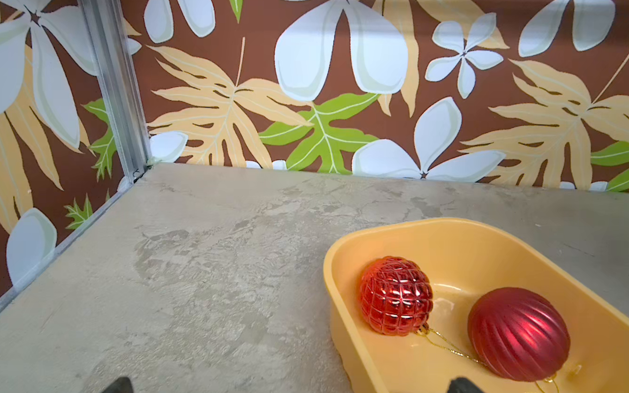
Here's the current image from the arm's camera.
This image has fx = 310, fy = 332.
Input: Depth estimate for the surface at <269, 372>, please. I need it in cm. A rough figure will do. Leave out the unit.
Output: 22
Input: Is it more than 85 cm from the camera to the surface at <413, 207>? True or false?
Output: False.
Input: What's the as-the-crow-flies distance from the surface at <61, 227> to the surface at <345, 110>, in cm? A rough figure will do. Leave out the unit.
Output: 42
Input: Say the depth of the surface at <61, 227>. I need it in cm. A rough figure will do. Leave out the unit.
Output: 38
Input: What's the depth of the surface at <345, 110> in this frame, in cm? A rough figure will do. Leave out the unit.
Output: 49
Input: The surface at <558, 217> is it farther from camera than the surface at <174, 281>? True or false?
Output: True.
